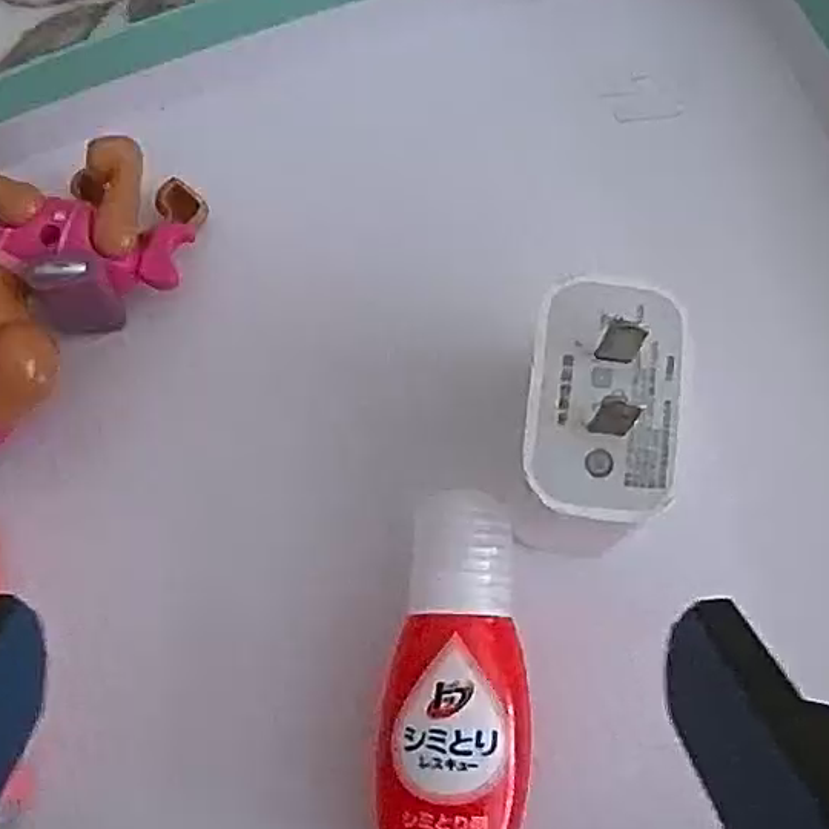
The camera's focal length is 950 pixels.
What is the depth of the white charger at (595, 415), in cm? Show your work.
Physical span ~ 2.5 cm
Opposite edges: (527, 408), (678, 425)
Apparent span = sqrt((678 - 527)**2 + (425 - 408)**2) = 152 px
Depth = focal length * physical span / apparent span = 950 * 2.5 / 152 = 15.6 cm
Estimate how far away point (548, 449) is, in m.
0.15
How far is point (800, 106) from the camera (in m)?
0.21
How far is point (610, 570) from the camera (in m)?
0.18
